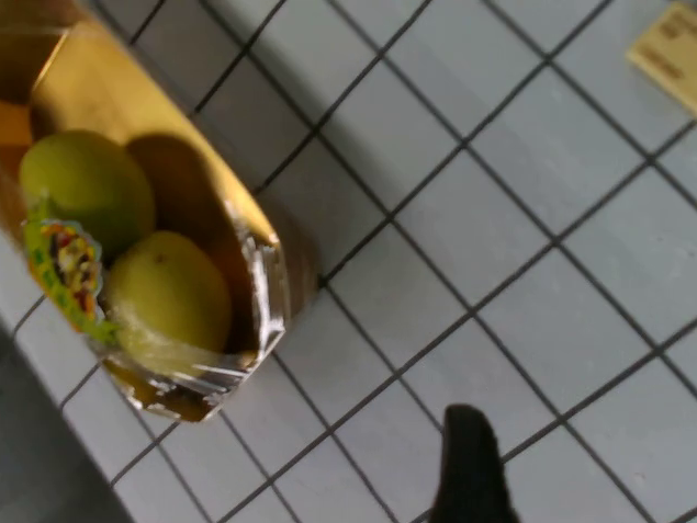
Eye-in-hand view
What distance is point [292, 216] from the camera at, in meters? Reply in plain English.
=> Estimated at 0.265 m.
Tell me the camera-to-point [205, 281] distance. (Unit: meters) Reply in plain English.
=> Maybe 0.255 m.
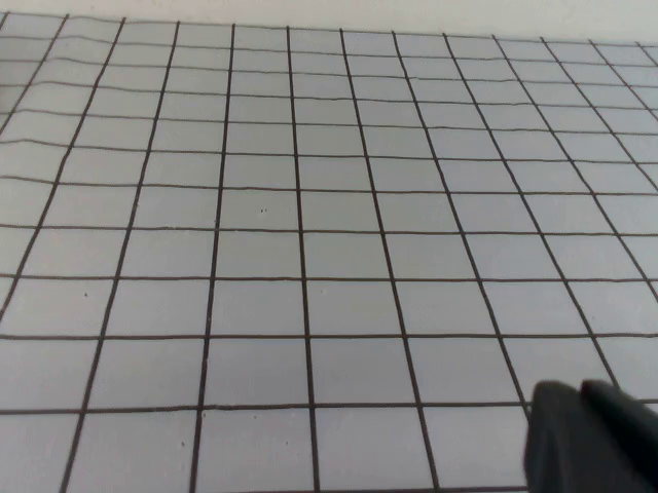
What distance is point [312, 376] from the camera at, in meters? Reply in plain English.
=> Estimated at 0.318 m.
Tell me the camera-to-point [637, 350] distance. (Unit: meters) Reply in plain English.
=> Maybe 0.357 m.
